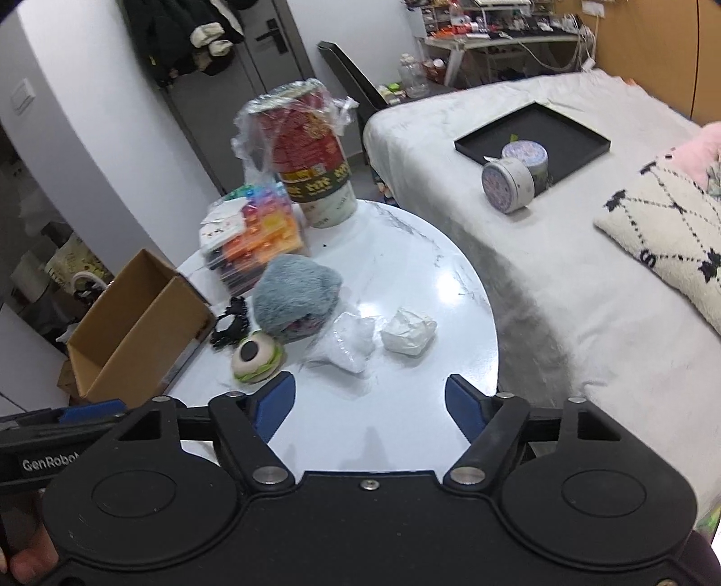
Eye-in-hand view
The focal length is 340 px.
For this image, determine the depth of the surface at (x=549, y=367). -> ~55.8 cm
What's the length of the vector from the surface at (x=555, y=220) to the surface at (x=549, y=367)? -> ~37.2 cm
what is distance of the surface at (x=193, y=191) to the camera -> ~147.3 cm
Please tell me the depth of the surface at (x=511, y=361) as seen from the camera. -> ~68.2 cm
